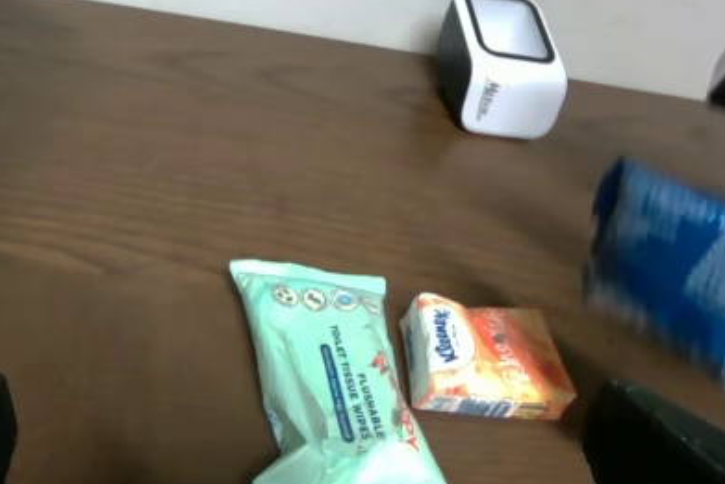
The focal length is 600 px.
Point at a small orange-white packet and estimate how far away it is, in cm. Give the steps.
Pixel: (486, 369)
Edge pixels: (407, 349), (562, 367)
Size in the image = √((562 - 407)² + (367 - 349)²) = 156 px
Actual size ≈ 7.6 cm
Depth = focal length · actual size / size in the image = 600 · 7.6 / 156 = 29.2 cm
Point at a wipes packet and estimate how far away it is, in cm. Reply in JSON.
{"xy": [355, 464], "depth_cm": 23.0}
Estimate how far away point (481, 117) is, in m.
0.494
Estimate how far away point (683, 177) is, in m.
0.523
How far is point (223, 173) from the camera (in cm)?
39.8
